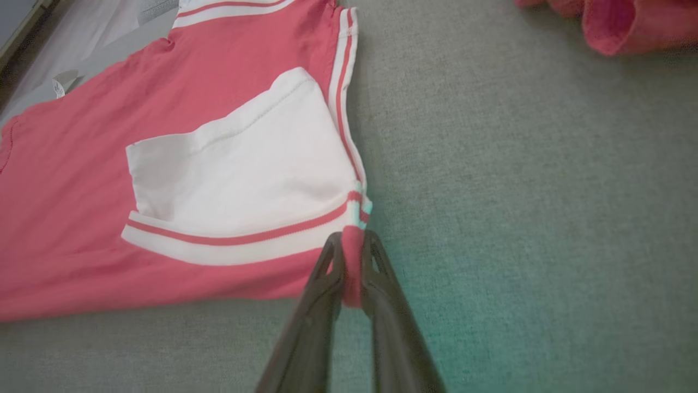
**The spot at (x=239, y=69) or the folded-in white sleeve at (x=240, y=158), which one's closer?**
the folded-in white sleeve at (x=240, y=158)

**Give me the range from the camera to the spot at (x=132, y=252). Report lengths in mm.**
164 mm

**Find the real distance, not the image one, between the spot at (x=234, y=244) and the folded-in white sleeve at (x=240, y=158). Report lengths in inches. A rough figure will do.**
2 in

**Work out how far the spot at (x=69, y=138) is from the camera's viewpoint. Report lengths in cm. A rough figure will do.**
24 cm

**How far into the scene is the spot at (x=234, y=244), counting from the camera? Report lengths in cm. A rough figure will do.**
14 cm

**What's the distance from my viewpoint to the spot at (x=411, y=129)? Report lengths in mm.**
151 mm

